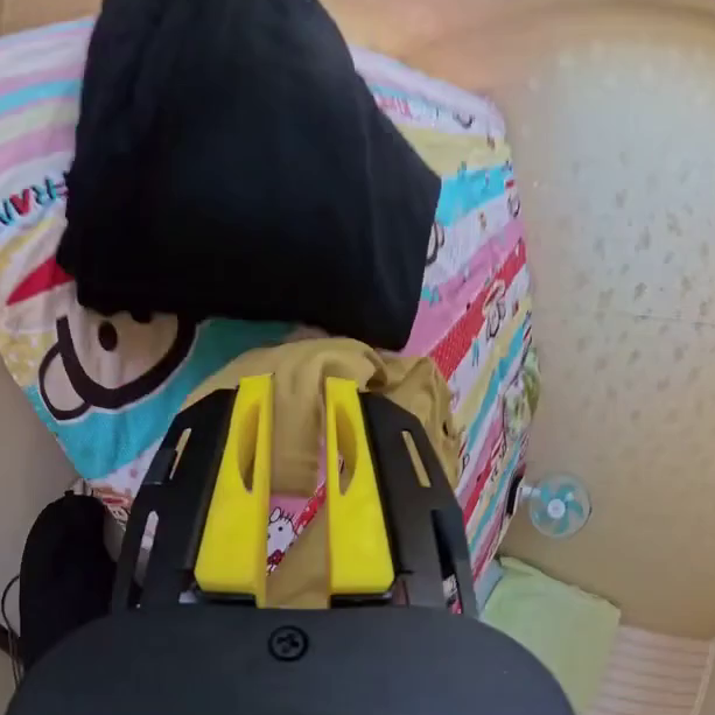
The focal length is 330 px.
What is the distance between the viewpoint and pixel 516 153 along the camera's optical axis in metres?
1.319

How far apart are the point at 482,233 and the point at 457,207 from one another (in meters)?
0.198

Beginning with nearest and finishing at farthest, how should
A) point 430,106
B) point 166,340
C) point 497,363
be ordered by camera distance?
point 166,340
point 430,106
point 497,363

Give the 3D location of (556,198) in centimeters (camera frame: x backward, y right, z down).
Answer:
(-131.1, 94.5, -73.9)

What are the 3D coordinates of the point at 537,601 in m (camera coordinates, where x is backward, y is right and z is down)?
(-2.039, 1.568, 1.909)

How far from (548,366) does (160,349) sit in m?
1.884

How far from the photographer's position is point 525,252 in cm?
151.5

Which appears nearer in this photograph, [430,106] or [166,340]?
[166,340]

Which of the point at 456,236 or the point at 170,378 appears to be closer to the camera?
the point at 170,378

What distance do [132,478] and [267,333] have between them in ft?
0.792

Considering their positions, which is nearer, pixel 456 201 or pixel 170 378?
pixel 170 378

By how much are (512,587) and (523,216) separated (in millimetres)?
2677

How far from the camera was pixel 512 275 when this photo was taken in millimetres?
1329

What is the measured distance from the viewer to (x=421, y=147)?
74.2cm

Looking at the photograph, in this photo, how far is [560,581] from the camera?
2.181 m

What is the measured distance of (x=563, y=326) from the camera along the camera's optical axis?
155.4cm

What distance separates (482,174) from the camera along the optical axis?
3.474ft

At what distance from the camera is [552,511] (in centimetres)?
164.5

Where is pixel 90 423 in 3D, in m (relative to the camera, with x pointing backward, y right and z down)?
(-0.260, -0.273, 0.064)

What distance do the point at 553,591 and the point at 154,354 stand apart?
322.9 centimetres

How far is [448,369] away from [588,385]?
1265 millimetres

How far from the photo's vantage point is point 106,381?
0.273 m

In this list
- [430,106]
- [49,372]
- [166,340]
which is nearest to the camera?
[49,372]
